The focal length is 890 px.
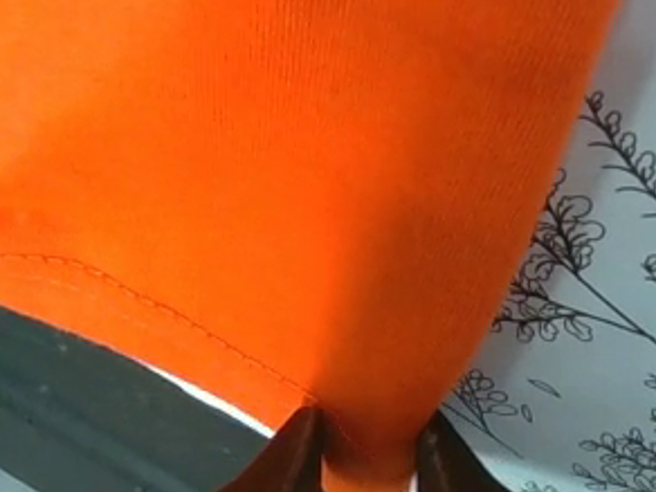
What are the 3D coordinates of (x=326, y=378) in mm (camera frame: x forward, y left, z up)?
(138, 0, -21)

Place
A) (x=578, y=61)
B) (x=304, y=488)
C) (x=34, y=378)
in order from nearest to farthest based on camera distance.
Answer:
(x=578, y=61)
(x=304, y=488)
(x=34, y=378)

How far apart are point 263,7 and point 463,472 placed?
6.0cm

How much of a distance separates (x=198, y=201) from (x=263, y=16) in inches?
1.38

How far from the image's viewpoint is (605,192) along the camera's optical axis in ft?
0.32

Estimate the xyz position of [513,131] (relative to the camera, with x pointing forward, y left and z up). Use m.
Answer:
(0.096, -0.020, 0.012)

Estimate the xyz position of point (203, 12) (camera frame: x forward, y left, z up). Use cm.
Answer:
(10.6, 1.4, 2.7)

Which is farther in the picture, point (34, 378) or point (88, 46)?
point (34, 378)

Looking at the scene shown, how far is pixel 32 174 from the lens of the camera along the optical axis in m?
0.14

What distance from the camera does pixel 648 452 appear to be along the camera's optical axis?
0.12 meters

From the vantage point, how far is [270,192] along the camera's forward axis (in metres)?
0.12

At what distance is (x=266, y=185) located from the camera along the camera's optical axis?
12.0 centimetres

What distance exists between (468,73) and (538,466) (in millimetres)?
73

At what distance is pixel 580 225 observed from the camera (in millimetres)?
104

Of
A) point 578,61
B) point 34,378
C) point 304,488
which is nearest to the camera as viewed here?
point 578,61

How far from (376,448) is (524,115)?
68 mm

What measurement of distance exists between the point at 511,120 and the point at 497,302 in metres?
0.03

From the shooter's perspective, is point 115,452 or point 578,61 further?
point 115,452

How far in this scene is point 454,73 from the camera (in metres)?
0.10

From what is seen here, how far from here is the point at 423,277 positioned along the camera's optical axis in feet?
0.38

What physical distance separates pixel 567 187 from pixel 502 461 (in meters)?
0.06

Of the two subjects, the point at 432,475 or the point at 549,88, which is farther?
the point at 432,475

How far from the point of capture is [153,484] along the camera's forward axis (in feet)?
0.77
